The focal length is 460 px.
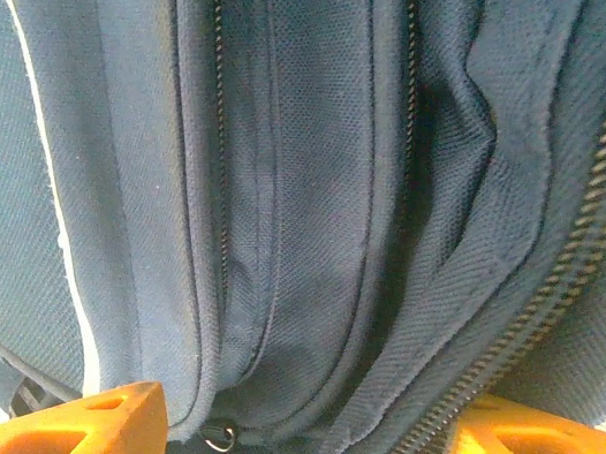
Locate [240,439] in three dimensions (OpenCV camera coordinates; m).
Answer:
(-0.019, 0.063, 0.131)

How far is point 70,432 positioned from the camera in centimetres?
7.0

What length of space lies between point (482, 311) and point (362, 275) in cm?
3.2

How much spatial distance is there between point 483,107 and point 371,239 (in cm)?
3.2

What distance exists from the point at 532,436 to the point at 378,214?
4.6 centimetres

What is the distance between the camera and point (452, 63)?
0.252 ft

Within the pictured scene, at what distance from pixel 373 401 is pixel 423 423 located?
0.010 meters

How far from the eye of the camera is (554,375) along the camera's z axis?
0.252ft

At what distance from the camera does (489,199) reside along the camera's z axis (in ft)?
0.236

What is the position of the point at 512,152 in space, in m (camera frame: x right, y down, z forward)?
(0.031, -0.011, 0.068)

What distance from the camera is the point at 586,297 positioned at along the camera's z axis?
2.73 inches

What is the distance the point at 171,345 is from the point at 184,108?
0.061 m

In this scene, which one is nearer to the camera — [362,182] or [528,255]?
[528,255]

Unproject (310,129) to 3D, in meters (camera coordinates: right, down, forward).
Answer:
(0.001, -0.019, 0.089)

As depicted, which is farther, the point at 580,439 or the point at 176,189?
the point at 176,189

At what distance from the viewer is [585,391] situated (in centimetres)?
7.6

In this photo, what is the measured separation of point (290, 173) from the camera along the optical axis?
9.2cm

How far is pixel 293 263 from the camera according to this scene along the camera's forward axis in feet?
0.331

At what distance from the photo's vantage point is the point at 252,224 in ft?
0.323

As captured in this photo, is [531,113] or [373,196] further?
[373,196]

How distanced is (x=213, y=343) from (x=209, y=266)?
0.068ft
